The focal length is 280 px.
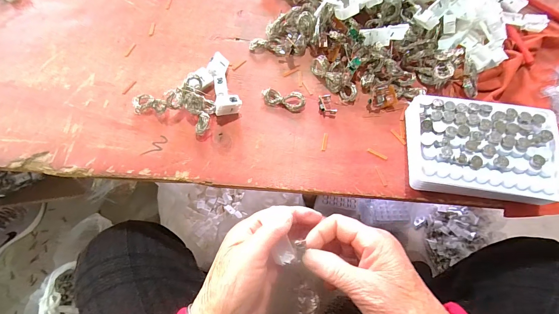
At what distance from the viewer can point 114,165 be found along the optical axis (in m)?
0.298

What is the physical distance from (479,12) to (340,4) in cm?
16.9

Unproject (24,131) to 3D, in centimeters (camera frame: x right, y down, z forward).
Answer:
(-28.6, -2.9, 31.8)

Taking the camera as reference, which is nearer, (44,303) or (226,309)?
(226,309)

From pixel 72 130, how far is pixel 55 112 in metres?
0.035

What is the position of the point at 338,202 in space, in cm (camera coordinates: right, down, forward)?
(13.7, 10.5, 65.4)

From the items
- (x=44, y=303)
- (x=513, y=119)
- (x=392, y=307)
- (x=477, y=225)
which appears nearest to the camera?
(x=392, y=307)

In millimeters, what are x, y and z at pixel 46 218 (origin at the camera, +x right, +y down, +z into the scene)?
(-691, 184, 842)

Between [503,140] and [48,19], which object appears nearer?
[503,140]

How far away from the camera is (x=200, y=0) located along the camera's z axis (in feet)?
1.326

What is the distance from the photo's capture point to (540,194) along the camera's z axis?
0.256m

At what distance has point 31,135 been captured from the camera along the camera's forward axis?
1.039ft

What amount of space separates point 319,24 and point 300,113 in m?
0.115

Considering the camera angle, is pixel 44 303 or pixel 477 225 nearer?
pixel 44 303

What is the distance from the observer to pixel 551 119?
0.274 m

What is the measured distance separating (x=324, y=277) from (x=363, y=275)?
0.101 feet

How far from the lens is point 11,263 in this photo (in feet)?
2.562

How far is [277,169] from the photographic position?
29.7cm

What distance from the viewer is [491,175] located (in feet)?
0.859

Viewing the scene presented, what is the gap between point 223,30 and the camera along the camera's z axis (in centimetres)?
38.0

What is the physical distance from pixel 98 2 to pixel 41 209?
699mm

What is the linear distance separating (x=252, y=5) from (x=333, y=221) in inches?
12.75

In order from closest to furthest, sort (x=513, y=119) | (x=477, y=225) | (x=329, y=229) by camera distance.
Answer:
(x=329, y=229) < (x=513, y=119) < (x=477, y=225)
